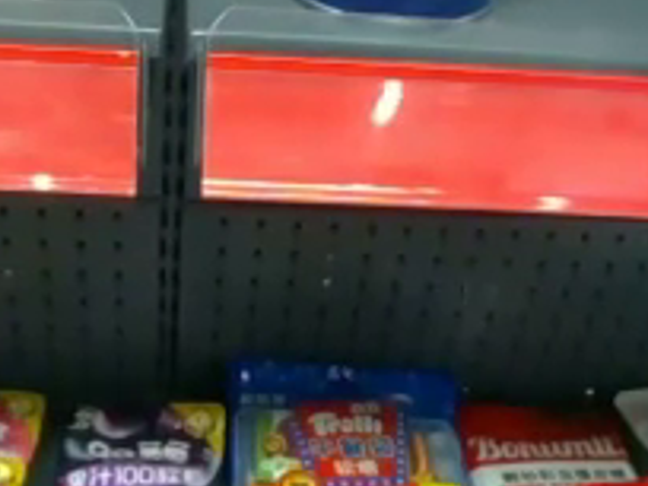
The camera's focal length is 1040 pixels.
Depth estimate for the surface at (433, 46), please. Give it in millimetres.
I'd say 294 mm.
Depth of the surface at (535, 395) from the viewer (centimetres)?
About 80.4 cm.
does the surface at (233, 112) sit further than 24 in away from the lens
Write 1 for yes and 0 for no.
0
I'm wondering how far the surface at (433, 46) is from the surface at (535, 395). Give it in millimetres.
Somewhere around 555 mm.
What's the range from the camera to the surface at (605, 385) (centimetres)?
Its depth is about 80.6 cm.
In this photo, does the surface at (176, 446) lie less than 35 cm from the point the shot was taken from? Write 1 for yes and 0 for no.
0
